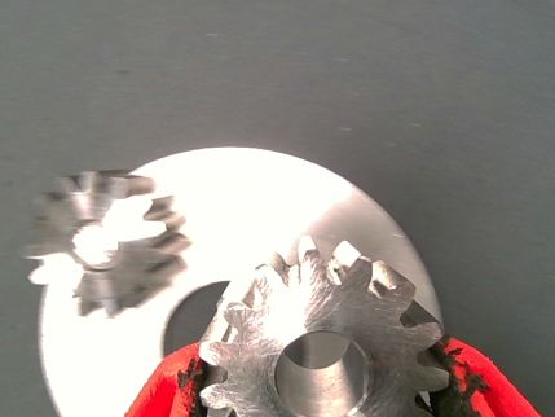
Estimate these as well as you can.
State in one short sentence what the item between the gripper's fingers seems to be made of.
It seems to be made of bare metal, probably steel.

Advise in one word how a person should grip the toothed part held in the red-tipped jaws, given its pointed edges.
Carefully

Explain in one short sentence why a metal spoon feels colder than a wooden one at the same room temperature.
Metal conducts heat away from your hand faster than wood does.

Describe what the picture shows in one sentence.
A gripper with red fingers holds a metal gear above a shiny ring-shaped disc on a dark surface, with another gear, blurred, at the left.

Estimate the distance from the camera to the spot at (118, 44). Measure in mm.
169 millimetres

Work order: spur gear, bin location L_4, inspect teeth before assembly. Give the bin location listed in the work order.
Bin location L_4

